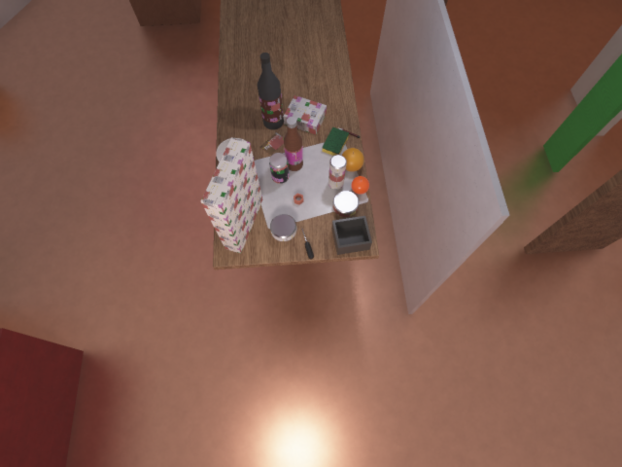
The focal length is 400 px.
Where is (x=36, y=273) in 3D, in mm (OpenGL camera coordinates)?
(-1470, -216, -2165)

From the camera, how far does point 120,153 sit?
8.150ft

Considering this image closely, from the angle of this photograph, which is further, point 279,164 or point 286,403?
point 286,403

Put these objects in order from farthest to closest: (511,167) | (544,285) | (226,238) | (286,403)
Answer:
(511,167) > (544,285) > (286,403) > (226,238)

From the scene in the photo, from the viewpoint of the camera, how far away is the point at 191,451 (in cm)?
181.8

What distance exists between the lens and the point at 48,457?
167.6 cm

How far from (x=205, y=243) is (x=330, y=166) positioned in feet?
3.897

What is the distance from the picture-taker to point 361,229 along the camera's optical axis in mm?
1318

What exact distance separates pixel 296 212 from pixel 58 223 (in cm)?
167.1

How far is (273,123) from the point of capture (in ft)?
4.768

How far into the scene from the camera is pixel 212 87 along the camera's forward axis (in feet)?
8.864

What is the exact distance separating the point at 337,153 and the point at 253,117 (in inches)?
14.15

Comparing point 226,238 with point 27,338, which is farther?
point 27,338

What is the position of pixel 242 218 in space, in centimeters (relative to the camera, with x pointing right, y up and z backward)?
(-20.3, 4.5, -119.9)

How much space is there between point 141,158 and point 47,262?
782mm

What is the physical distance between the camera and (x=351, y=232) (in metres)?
1.314

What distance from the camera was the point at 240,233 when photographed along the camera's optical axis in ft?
4.011
